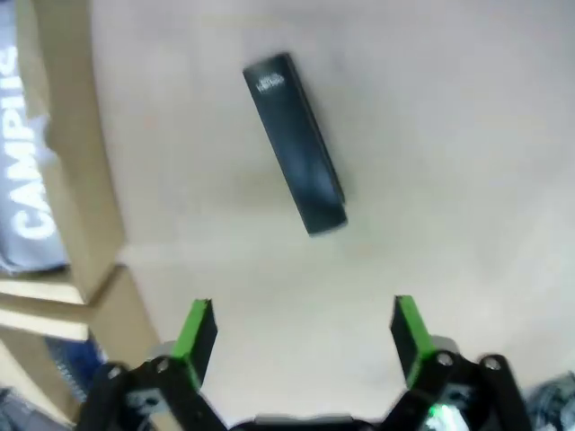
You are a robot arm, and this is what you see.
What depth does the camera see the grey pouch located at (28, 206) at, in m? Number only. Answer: 0.176
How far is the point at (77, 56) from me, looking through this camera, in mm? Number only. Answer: 179
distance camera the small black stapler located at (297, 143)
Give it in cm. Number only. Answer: 18.7
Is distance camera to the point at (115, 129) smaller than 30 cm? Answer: Yes.
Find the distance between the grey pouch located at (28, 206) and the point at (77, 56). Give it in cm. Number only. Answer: 11.4
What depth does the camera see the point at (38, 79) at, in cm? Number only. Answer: 14.2
